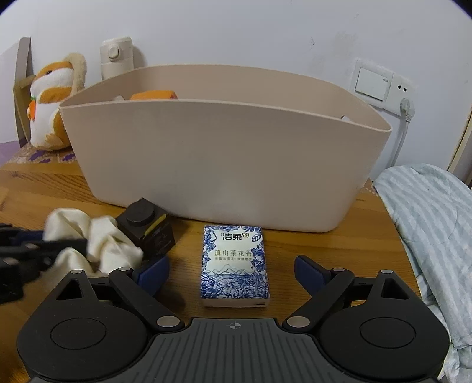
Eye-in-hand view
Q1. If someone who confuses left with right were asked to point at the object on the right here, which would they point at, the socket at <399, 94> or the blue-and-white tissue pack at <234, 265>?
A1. The blue-and-white tissue pack

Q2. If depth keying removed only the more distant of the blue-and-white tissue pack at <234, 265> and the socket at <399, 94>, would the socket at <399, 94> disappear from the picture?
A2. Yes

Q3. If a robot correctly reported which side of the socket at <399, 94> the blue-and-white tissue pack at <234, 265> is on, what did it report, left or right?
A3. Left

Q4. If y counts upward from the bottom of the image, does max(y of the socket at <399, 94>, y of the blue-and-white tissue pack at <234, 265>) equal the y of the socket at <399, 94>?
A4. Yes

